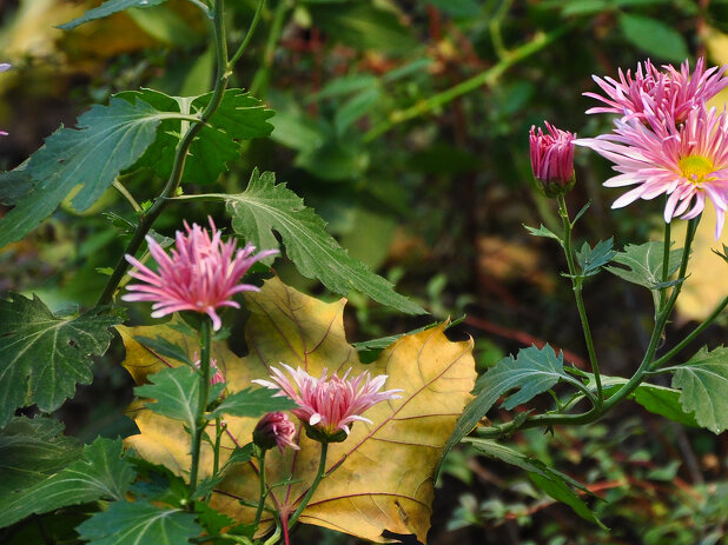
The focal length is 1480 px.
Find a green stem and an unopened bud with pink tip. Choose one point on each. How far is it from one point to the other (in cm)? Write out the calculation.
Green stem: at (580, 293), depth ~ 43.0 cm
Unopened bud with pink tip: at (553, 160), depth ~ 41.7 cm
Offset across the image ~ 3.9 cm
Depth offset = 43.0 - 41.7 = 1.3 cm
Distance = sqrt(offset across the image**2 + depth offset**2) = sqrt(3.9**2 + 1.3**2) = 4.1 cm
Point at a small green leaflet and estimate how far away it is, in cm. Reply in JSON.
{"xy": [305, 241], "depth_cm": 41.2}
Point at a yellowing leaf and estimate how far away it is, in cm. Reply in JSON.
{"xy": [366, 452], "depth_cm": 44.3}
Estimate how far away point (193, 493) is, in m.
0.38
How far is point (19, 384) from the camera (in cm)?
39.2
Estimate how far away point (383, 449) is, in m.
0.44
